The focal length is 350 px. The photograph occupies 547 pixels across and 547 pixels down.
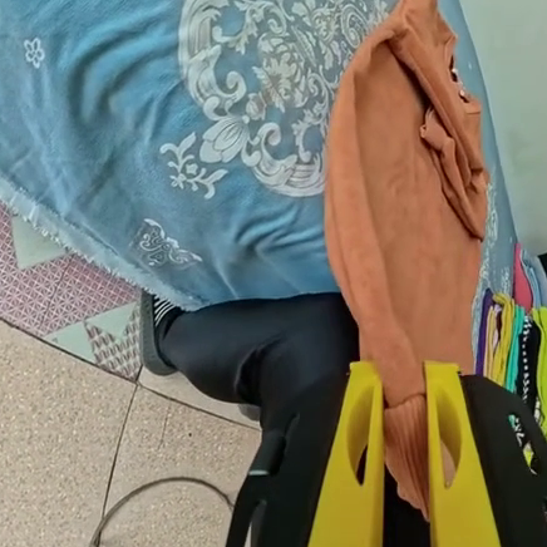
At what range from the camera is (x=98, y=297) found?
3.085 feet

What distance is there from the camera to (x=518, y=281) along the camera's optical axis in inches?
64.65

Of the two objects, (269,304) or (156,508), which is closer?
(269,304)

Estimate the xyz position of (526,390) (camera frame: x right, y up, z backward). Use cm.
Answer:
(76.4, -33.4, -84.1)

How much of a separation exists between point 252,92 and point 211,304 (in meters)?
0.38

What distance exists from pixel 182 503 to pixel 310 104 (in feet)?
3.64

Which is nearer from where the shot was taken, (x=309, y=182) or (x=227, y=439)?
(x=309, y=182)

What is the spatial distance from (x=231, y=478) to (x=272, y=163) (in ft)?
3.51

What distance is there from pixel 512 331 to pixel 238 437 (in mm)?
1014

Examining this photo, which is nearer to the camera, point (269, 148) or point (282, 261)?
point (269, 148)

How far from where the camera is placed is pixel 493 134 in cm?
139.4

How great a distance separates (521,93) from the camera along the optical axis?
1.21 m

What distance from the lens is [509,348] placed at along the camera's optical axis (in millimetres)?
951

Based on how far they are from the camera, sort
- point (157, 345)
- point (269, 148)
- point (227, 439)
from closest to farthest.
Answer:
point (269, 148) → point (157, 345) → point (227, 439)

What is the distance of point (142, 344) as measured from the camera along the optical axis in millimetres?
983

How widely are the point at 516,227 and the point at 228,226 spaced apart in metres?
1.98

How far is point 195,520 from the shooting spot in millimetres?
984

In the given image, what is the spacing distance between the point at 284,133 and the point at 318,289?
208mm

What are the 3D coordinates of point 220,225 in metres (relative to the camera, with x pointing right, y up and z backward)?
(-0.063, 0.057, -0.431)

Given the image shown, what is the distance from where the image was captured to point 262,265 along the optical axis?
481 millimetres

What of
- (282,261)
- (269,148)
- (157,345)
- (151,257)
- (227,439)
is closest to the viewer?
(269,148)

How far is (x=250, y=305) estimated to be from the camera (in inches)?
21.82

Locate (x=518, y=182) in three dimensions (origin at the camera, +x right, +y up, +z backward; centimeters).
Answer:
(121.6, 56.3, -155.8)
